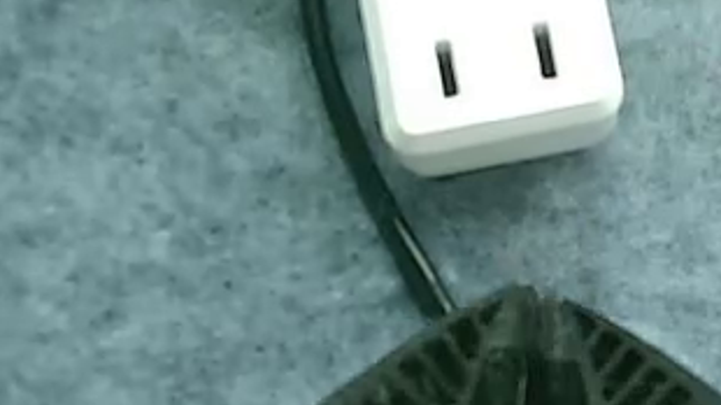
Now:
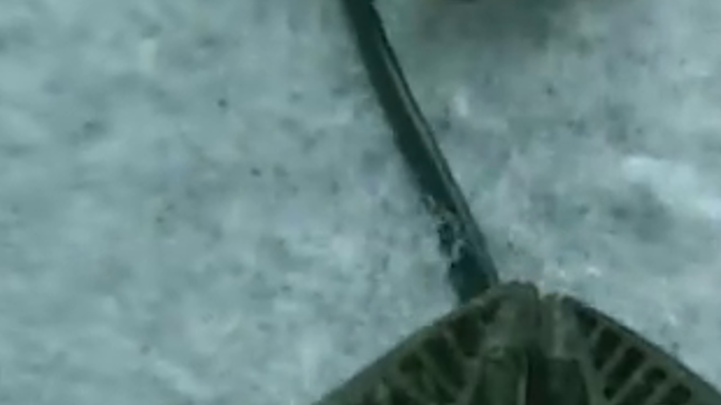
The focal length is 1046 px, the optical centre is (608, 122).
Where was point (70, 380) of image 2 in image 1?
out of view
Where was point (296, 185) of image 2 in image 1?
[295, 359]
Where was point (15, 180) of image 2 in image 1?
[39, 363]
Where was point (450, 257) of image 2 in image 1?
out of view
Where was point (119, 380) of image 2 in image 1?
out of view
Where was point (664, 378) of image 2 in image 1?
on the gripper
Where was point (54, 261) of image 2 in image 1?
out of view
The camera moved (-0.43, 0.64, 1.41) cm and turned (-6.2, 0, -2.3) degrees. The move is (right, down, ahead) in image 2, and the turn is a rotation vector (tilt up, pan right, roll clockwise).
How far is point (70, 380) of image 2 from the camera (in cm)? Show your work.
Same point in image 1: out of view, so can't triangulate
Estimated depth ~ 12.2 cm
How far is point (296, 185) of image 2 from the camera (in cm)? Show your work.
Same point in image 1: (295, 359)
Lens distortion: small
With the camera's turn undone = (295, 359) rotated by (6.2, 0, 2.3) degrees = (294, 230)
Disparity in y = 230 - 185 = 45 px
Pixels from centre = 230 - 122 = 108 px
Depth = (focal length * move down - pixels from centre * move ahead) / disparity = (1046 * 0.64 - 108 * 1.41) / 45 = (669.44 - 152.28) / 45 = 517.16 / 45 = 11.5 cm
